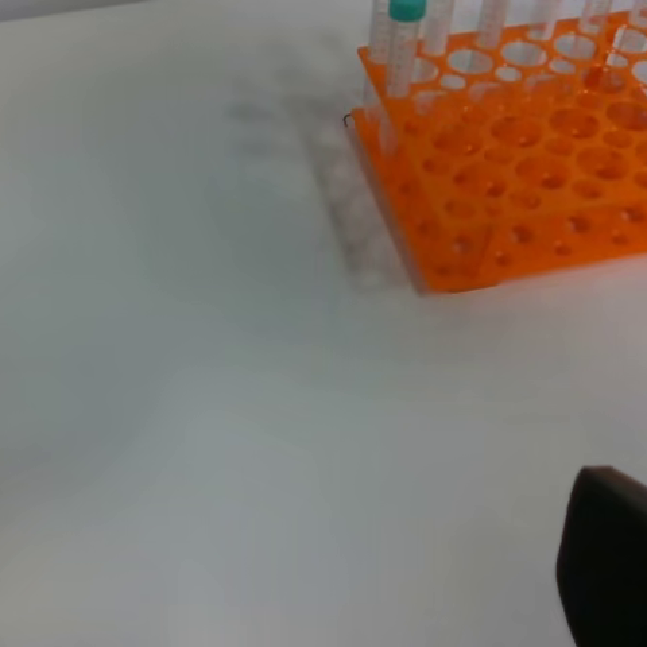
For the next grasp on the rack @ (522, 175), shift left or shift right? Tell me briefly.
=> right
Measured only along the gripper's pointing direction, how far away from the fingertips is the rack? Answer in a sentence.
=> It's 34.8 centimetres.
